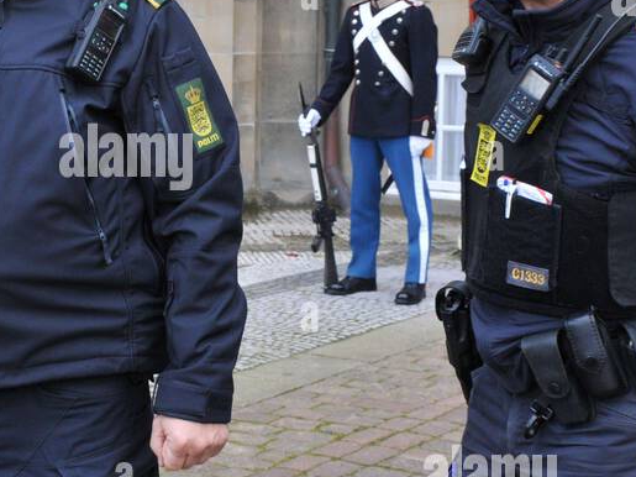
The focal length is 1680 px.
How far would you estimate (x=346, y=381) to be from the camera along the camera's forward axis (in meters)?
7.95

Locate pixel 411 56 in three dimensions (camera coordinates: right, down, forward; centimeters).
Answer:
(53, -105, 977)

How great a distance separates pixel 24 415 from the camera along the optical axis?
3.26m

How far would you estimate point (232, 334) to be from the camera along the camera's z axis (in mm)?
3337

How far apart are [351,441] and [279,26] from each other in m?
7.26

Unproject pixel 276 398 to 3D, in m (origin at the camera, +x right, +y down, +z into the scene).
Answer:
(-0.19, 0.72, 7.58)

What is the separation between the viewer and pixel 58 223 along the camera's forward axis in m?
3.24

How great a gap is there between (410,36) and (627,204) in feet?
21.6

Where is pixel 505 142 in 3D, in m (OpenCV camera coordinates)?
(0.37, -0.19, 3.41)

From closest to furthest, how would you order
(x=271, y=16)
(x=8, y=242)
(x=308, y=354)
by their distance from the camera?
1. (x=8, y=242)
2. (x=308, y=354)
3. (x=271, y=16)

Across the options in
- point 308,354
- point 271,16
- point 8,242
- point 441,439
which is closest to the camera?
point 8,242

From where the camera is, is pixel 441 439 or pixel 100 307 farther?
pixel 441 439

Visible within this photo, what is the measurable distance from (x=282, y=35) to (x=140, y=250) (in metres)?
10.5

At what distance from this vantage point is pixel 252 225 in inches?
508

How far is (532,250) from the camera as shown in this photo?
3.37 metres

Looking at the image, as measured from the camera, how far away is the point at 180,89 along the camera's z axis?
133 inches

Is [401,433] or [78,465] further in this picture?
[401,433]

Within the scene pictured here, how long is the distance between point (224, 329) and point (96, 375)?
266 mm

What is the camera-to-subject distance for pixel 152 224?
11.1 ft

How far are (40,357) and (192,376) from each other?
30 cm

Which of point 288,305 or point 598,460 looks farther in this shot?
point 288,305

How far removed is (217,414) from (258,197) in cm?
1030

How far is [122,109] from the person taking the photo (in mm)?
3332
